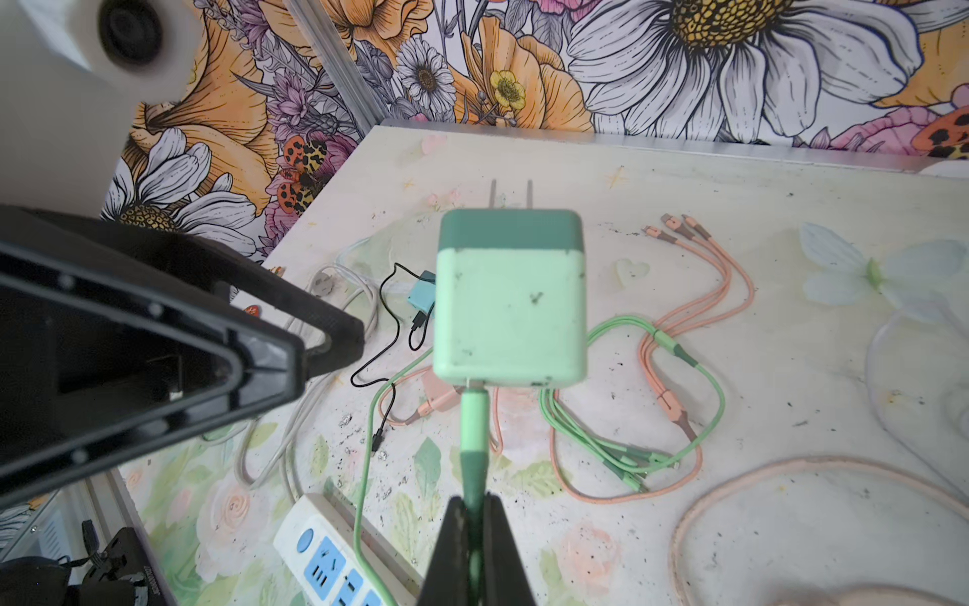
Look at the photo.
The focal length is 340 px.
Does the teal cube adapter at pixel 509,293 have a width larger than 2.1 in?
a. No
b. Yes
a. No

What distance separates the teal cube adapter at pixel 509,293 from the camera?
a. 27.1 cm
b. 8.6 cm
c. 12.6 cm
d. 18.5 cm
b. 8.6 cm

